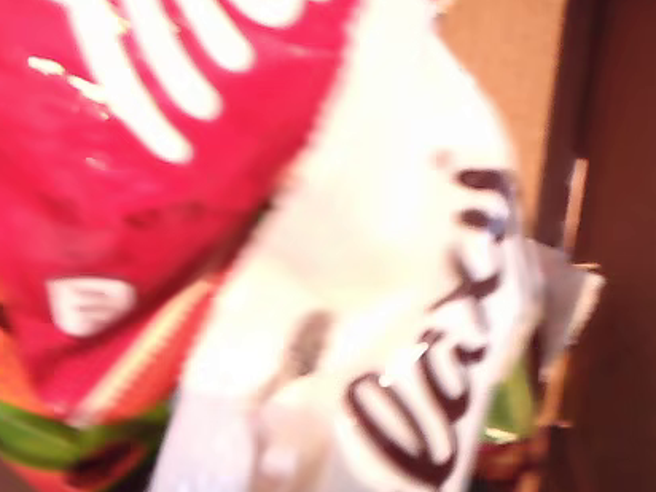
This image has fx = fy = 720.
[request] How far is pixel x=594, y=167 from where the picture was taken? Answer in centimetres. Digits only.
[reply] 17.3
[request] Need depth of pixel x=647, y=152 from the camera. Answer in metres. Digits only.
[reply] 0.162
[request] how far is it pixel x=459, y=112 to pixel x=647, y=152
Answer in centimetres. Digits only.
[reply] 8.4
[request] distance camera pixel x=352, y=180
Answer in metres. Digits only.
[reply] 0.092
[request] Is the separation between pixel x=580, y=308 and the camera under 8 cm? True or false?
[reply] false
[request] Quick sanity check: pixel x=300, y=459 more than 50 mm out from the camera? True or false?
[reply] true
